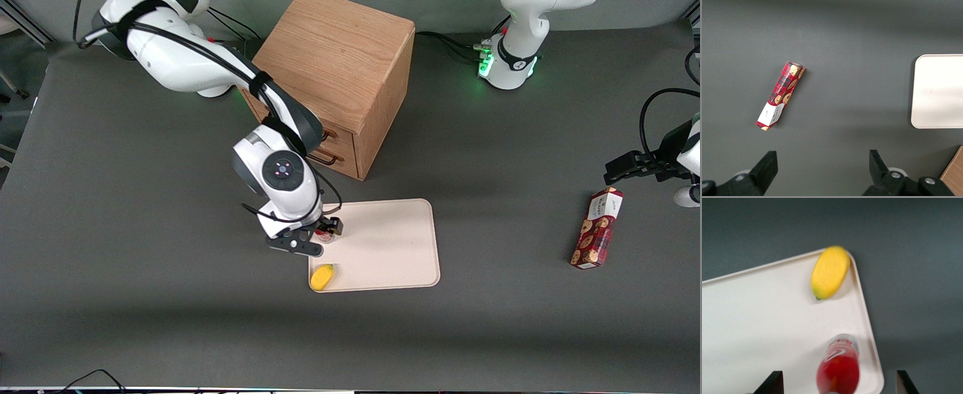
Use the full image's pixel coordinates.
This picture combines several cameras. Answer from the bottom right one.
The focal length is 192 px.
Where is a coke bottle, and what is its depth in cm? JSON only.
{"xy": [837, 380], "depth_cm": 17.1}
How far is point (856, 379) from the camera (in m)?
0.190
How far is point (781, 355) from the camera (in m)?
0.328
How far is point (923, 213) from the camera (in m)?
0.306
